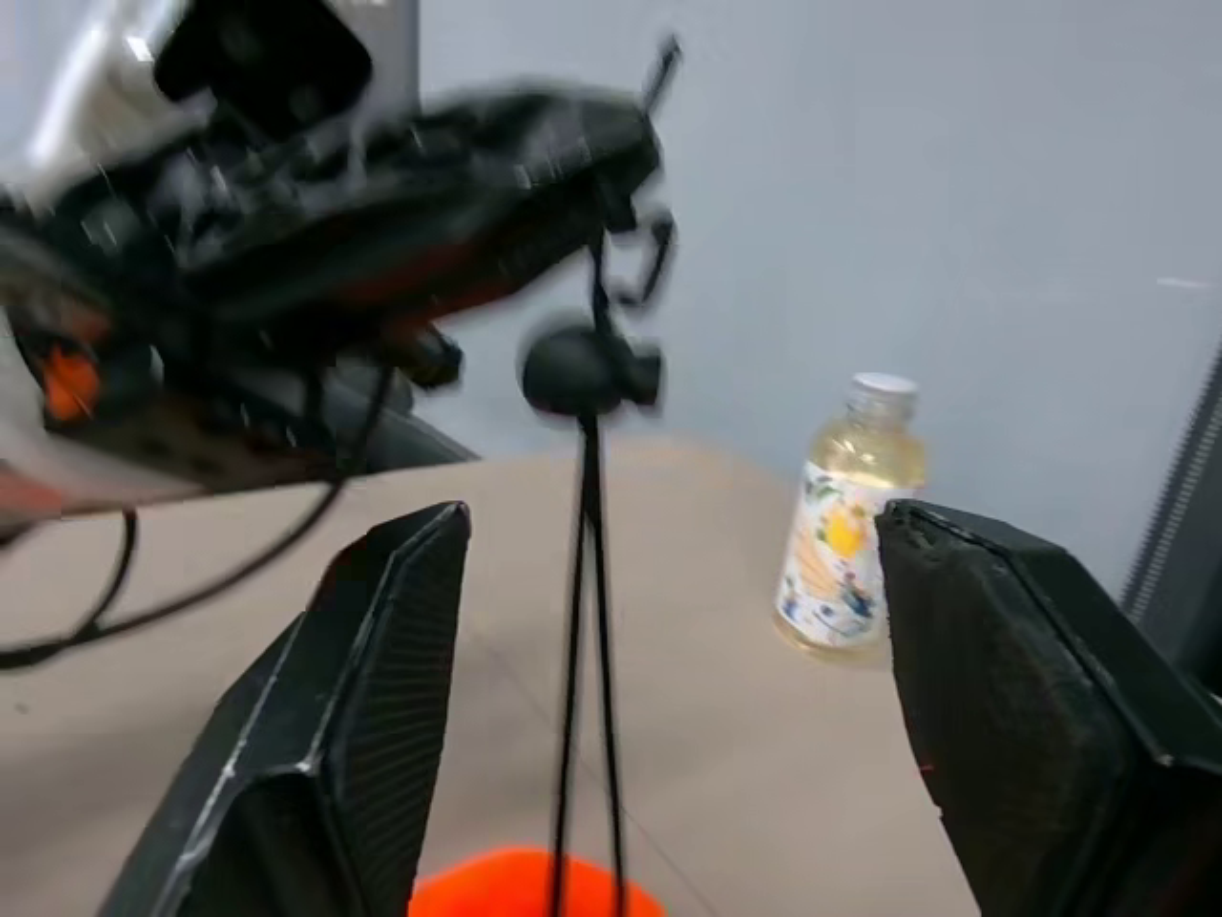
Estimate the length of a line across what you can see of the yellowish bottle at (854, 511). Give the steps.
Physical size ≈ 17.3 cm
Endpoints: (817, 652), (891, 375)
Size in the image = sqrt((891 - 817)^2 + (652 - 375)^2) = 287 px
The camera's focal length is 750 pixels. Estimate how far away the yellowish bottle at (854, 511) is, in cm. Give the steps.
Distance = focal length * physical size / size in the image = 750 * 17.3 / 287 = 45.2 cm
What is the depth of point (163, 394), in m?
0.112
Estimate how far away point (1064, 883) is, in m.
0.062
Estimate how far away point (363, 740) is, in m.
0.063
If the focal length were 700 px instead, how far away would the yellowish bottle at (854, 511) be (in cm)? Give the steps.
Distance = focal length * physical size / size in the image = 700 * 17.3 / 287 = 42.2 cm
